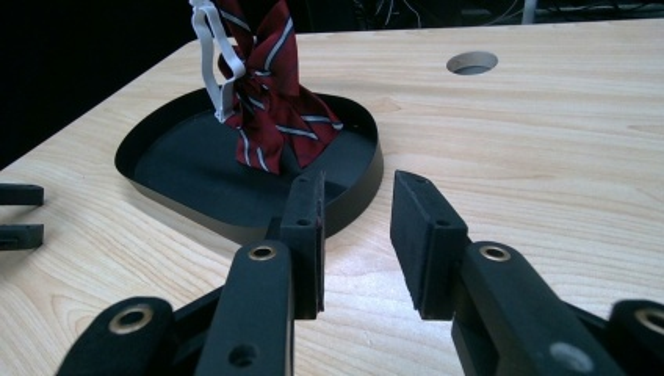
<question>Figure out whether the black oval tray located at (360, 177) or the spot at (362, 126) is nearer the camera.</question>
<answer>The black oval tray located at (360, 177)</answer>
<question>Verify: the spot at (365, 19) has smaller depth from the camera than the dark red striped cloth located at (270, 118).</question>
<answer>No</answer>
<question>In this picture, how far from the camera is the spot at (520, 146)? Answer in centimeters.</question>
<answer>25.4 centimeters</answer>
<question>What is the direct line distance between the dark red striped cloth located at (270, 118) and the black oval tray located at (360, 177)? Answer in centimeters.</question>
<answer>10.3 centimeters</answer>
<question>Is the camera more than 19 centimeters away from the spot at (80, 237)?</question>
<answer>Yes</answer>
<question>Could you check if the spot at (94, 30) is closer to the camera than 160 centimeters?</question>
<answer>Yes</answer>
